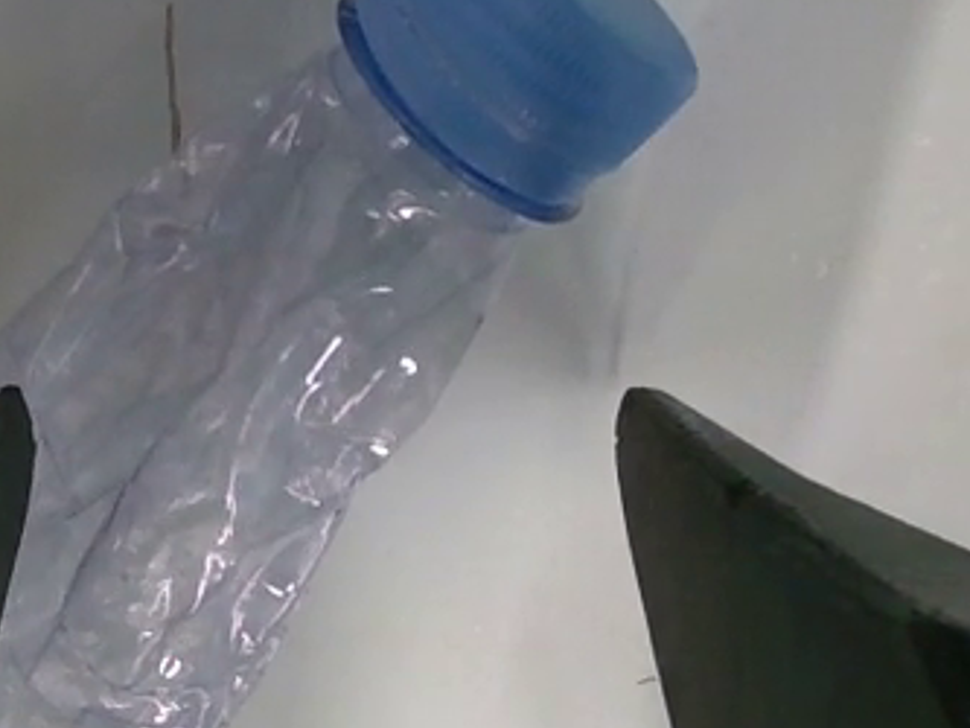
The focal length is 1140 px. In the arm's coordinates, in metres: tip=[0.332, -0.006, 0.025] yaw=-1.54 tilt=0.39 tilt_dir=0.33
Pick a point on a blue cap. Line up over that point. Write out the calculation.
Blue cap: at (508, 42)
Where the gripper would land: (318, 420)
Gap right in the image ≈ 0.021 m
Gap up in the image ≈ 0.056 m
Image right, in the arm's axes = (cos(yaw), sin(yaw)) = (cos(-1.54), sin(-1.54)) = (0.031, -1.000)
Image up, in the arm's axes = (-sin(yaw), cos(yaw)) = (1.000, 0.031)
Move = gap right × image right + gap up × image up = 0.021 × (0.031, -1.000) + 0.056 × (1.000, 0.031) = (0.057, -0.019) m
New position = tip + move = (0.332, -0.006) + (0.057, -0.019) = (0.389, -0.025) m
Distance to move = √(0.057² + (-0.019)²) = 0.060 m
Lined up before the move (within 0.02 m)? 0.060 ≥ 0.02, so no
